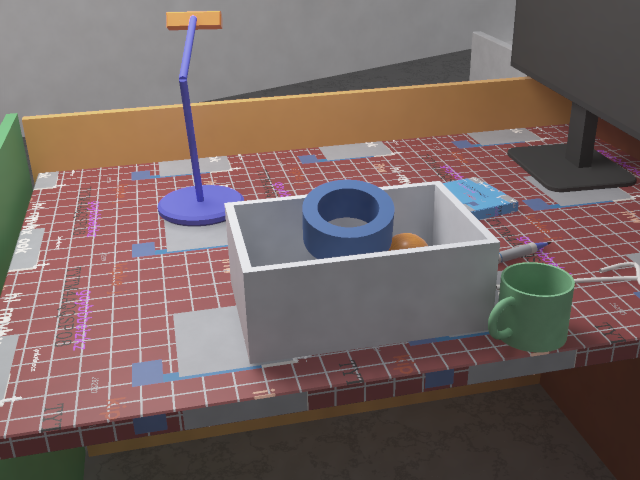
farther target (the monitor at (x=585, y=73), the mug at (x=531, y=312))	monitor
the spot at pixel (x=565, y=76) z distance from camera (centimetres)	139.3
more distant: the marker at (x=520, y=251) or the spot at pixel (x=268, y=334)	marker at (x=520, y=251)
deeper object, the spot at pixel (x=340, y=242) vs the spot at pixel (x=347, y=225)	spot at pixel (x=347, y=225)
